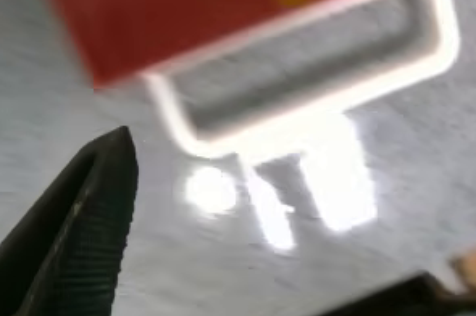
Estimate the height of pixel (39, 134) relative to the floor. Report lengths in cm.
0.0 cm
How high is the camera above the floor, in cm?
28.3 cm
